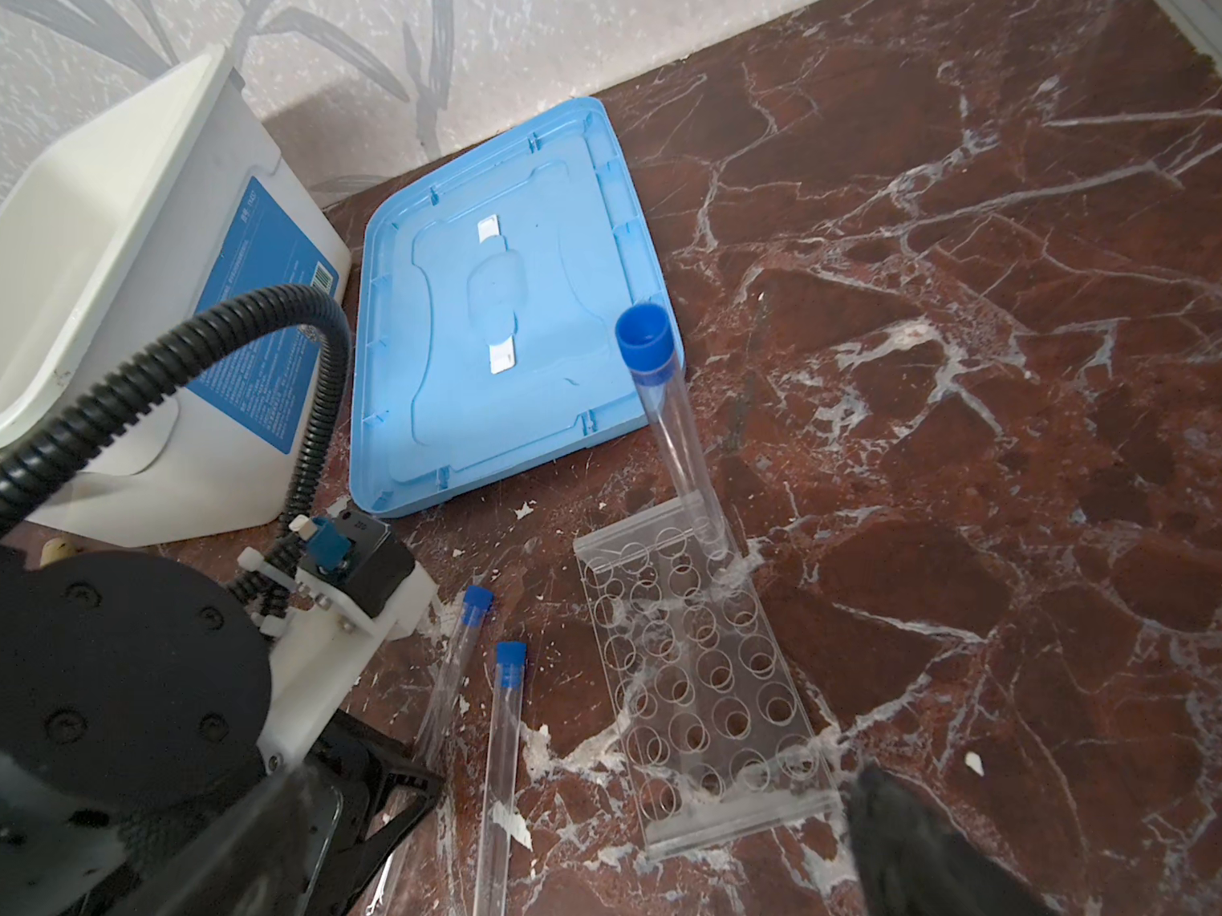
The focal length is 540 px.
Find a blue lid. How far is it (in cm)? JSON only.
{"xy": [647, 338], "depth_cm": 15.5}
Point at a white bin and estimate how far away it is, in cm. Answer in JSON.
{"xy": [160, 207], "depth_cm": 34.0}
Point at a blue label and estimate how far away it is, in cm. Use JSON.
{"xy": [257, 384], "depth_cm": 40.3}
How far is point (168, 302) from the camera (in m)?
0.34
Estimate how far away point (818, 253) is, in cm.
34.0
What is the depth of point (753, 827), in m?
0.23
